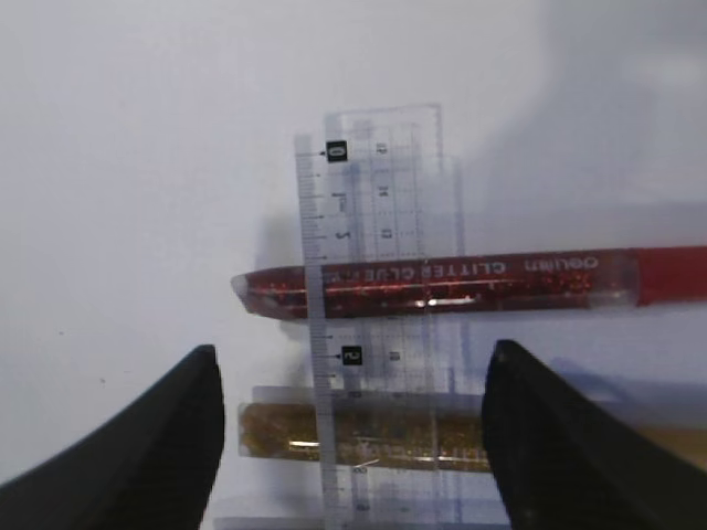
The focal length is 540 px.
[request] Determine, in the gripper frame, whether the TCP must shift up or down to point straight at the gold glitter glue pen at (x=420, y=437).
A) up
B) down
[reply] B)
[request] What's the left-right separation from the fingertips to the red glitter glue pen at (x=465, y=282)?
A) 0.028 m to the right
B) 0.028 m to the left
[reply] A)
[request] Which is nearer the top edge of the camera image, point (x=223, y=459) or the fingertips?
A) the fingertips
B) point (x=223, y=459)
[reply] A)
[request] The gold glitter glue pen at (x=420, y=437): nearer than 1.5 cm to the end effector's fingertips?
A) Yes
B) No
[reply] B)
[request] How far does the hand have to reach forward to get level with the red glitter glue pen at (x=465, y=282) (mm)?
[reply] 16 mm
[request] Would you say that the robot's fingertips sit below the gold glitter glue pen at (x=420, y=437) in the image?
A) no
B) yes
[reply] A)
